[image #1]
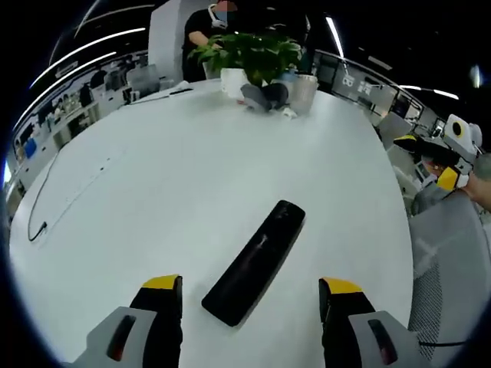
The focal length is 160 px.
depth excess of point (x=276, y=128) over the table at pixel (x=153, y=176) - 146 mm.
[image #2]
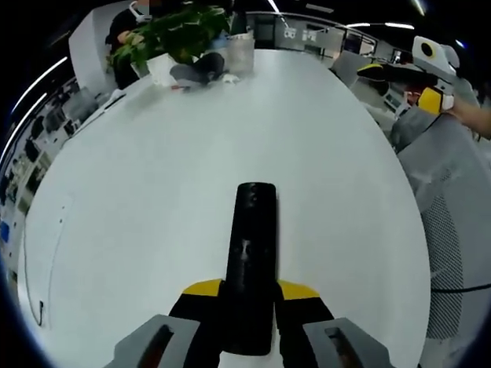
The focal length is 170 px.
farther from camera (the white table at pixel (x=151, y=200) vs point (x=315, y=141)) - Point (x=315, y=141).
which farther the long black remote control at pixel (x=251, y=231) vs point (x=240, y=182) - Point (x=240, y=182).
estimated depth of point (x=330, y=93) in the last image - 353 mm.
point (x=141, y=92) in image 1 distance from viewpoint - 1387 mm.
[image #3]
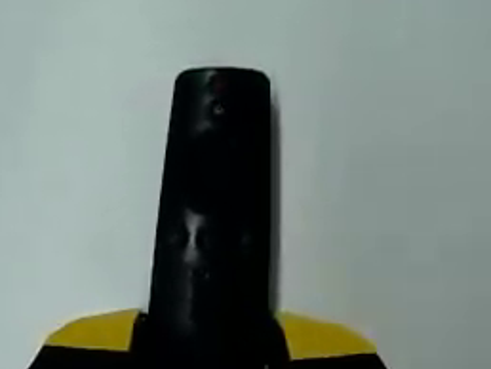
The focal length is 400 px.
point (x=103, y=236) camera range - 142 mm.
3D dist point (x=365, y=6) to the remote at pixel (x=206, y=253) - 150 mm.
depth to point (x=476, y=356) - 132 mm.
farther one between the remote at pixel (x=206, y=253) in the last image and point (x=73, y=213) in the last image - Point (x=73, y=213) in the last image.
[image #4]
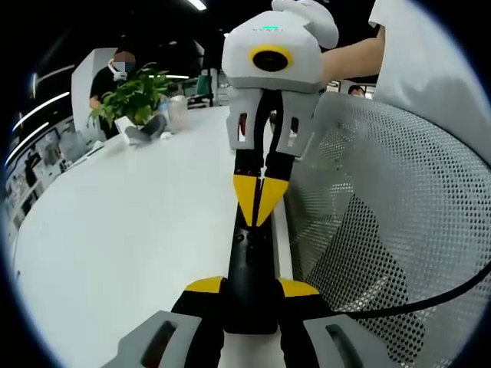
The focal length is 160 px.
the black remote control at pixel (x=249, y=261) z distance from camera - 123 mm.
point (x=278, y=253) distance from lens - 149 mm.
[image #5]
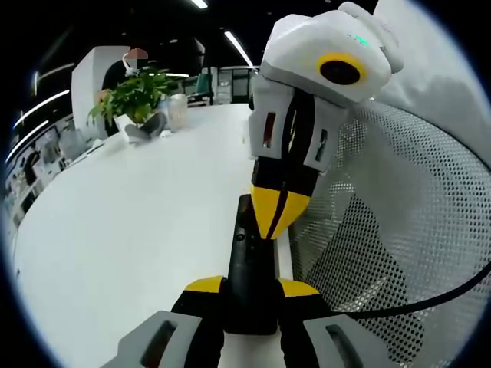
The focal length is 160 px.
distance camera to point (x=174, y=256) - 142 mm.
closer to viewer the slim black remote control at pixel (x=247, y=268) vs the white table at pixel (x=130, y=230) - The slim black remote control.
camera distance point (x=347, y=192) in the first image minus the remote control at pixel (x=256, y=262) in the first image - 98 mm.
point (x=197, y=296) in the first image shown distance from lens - 128 mm.
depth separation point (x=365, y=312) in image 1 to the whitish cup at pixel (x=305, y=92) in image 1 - 382 mm.
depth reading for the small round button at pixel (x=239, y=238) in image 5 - 145 mm.
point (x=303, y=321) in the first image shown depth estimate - 119 mm.
